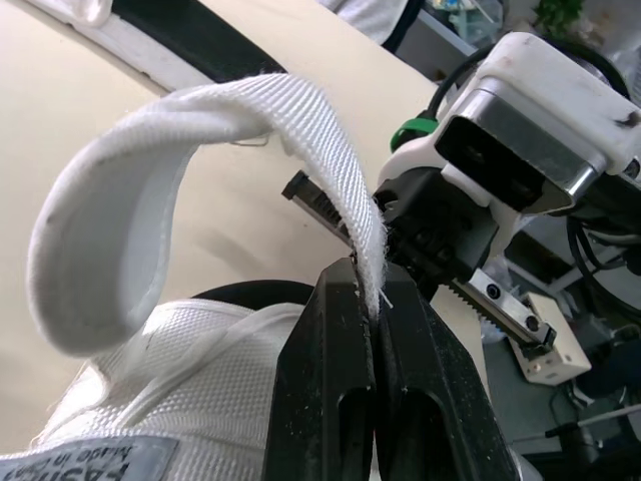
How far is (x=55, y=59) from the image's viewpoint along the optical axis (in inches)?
8.26

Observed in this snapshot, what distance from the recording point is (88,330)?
0.08m

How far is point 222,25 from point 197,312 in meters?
0.25

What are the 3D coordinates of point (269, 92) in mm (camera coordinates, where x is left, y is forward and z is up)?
(9, 65, 24)

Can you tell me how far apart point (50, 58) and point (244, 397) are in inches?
8.63

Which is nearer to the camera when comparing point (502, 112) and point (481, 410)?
point (481, 410)

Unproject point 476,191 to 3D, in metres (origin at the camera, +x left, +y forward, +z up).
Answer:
(-0.056, 0.144, 0.018)

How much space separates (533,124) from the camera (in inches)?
3.91

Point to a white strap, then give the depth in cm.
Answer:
(201,130), 5.7 cm

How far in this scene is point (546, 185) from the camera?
104 millimetres

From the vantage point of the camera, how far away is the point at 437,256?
13.7 cm

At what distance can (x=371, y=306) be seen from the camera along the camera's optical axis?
73 mm

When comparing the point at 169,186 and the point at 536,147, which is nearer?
the point at 169,186

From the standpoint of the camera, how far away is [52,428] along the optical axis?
0.314 feet

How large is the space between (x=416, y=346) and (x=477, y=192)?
0.10 meters

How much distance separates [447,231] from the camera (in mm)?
139

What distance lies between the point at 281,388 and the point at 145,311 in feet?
0.16

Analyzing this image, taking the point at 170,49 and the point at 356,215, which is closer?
the point at 356,215
